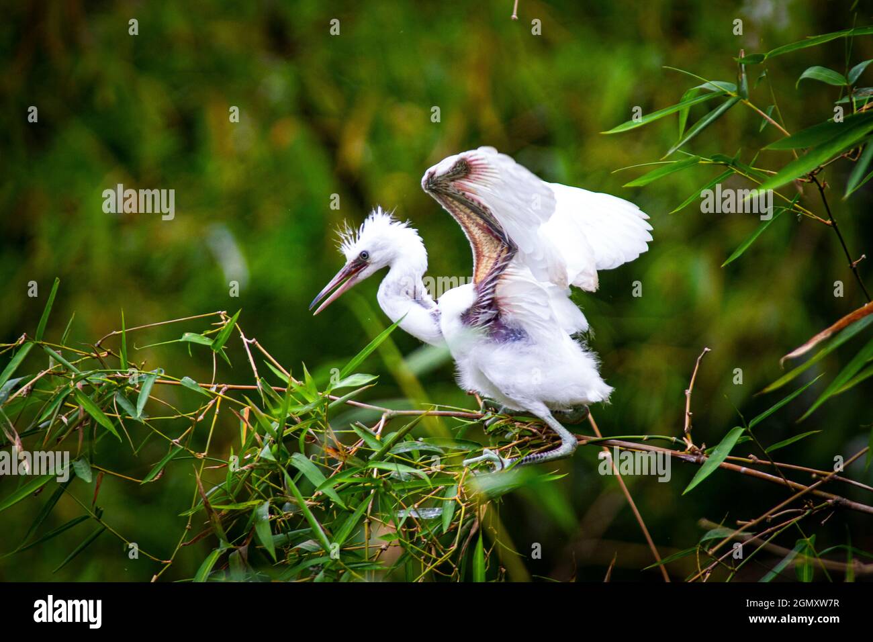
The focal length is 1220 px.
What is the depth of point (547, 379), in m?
0.962
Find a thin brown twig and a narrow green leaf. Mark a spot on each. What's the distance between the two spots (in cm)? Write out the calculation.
Thin brown twig: at (632, 505), depth ~ 100.8 cm
Narrow green leaf: at (662, 113), depth ~ 92.1 cm
Difference in the image plane ~ 31.0 cm
Depth difference = 100.8 - 92.1 = 8.7 cm
Straight-line distance = sqrt(difference in the image plane**2 + depth difference**2) = sqrt(31.0**2 + 8.7**2) = 32.2 cm
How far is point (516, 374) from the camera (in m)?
0.962
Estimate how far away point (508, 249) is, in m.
0.958
